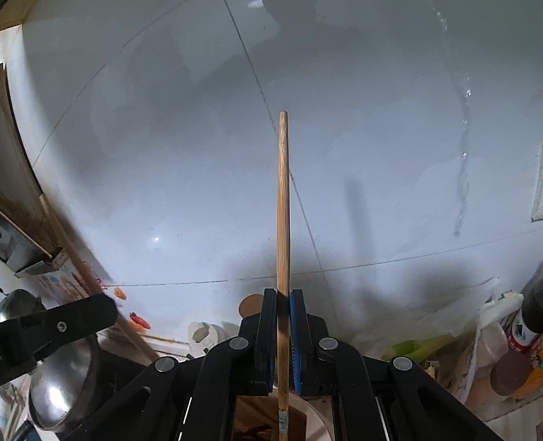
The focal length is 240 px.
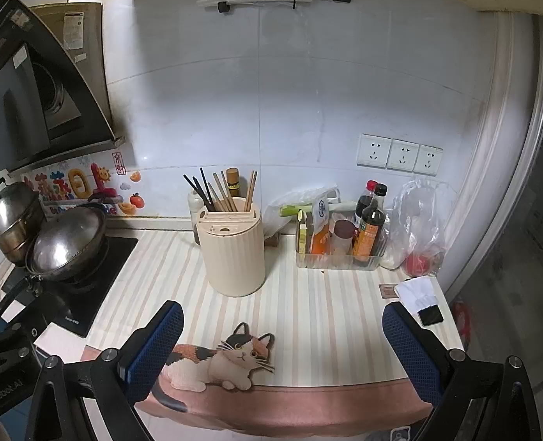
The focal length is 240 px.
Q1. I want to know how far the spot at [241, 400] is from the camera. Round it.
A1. 15 in

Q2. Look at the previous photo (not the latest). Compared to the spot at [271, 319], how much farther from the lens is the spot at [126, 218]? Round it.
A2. 7 in

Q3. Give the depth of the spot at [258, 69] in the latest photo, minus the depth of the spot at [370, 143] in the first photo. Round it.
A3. 13 in

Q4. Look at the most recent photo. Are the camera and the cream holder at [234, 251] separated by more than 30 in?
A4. nope

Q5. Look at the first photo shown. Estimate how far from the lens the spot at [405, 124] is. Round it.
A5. 6 in

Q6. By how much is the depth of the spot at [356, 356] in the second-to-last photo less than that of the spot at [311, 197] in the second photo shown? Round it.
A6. 23 in

